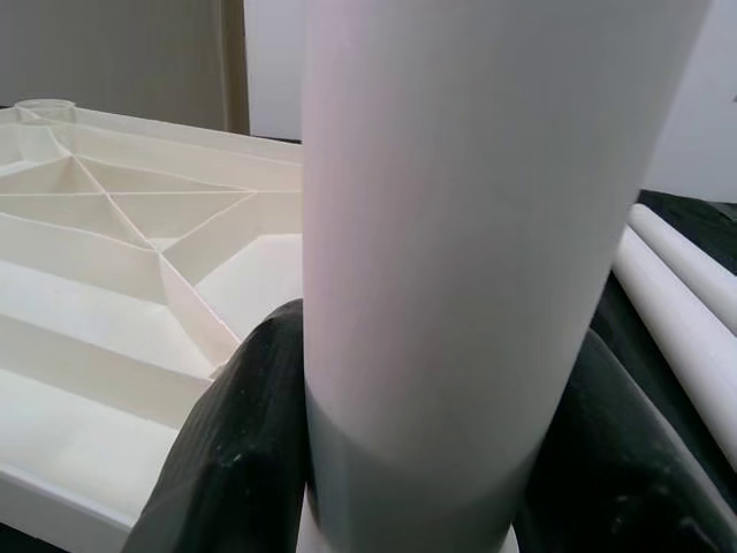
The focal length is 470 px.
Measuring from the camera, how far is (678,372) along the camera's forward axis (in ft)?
0.79

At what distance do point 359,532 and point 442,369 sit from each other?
3.0 centimetres

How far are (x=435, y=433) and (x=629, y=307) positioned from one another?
0.29 metres

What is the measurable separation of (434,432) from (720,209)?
0.59 metres

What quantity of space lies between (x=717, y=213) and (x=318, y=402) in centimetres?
57.8

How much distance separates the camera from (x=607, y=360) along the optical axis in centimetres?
6.3

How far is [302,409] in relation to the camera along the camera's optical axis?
6.3 cm

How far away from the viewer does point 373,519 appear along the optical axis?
6.2cm

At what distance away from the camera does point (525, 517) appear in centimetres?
6.5

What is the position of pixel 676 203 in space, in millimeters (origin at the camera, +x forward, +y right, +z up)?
(507, 338, 74)

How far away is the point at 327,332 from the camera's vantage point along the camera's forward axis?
0.182 feet

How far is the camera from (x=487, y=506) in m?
0.06

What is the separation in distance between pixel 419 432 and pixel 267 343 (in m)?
0.03

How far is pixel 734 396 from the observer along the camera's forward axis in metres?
0.21

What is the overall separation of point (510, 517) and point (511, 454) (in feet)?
0.05

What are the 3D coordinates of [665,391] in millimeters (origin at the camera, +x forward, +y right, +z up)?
(237, 152, -61)

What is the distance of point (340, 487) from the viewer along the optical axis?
62mm

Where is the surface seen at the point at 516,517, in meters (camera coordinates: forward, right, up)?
(0.067, 0.021, -0.035)
